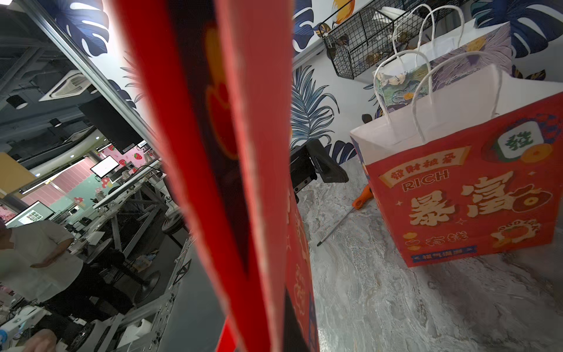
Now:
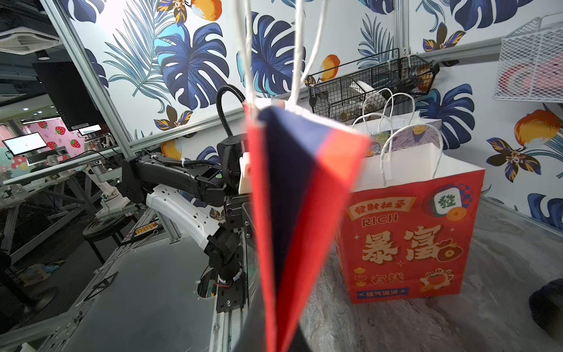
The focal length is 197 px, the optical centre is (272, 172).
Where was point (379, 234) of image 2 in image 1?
[427, 195]
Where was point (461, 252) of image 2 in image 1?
[549, 197]
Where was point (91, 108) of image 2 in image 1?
[131, 130]
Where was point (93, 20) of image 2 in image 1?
[105, 51]
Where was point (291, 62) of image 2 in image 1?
[297, 16]
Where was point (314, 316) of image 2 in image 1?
[367, 283]
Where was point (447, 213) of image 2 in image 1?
[521, 156]
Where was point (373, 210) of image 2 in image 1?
[414, 171]
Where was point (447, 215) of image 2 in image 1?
[521, 157]
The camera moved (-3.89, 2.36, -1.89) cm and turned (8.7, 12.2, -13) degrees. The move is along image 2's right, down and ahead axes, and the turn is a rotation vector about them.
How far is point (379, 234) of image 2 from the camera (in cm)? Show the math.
Same point in image 1: (427, 195)
Lens distortion: small
Without the rotation = (427, 195) rotated by (-8.7, -12.2, 13) degrees = (362, 248)
Shift in x = 362 - 379 = -17 px
Pixels from centre = 362 - 272 = 90 px
Depth = (focal length * move right - pixels from centre * move ahead) / shift = (197 * (-3.89) - 90 * (-1.89)) / (-17) = (-766.33 - (-170.1)) / (-17) = -596.23 / (-17) = 35.1 cm
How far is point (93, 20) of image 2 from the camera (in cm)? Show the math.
Same point in image 1: (105, 51)
Lens distortion: small, but non-square pixels can throw off triangulation
Depth by eye: about 55.6 cm
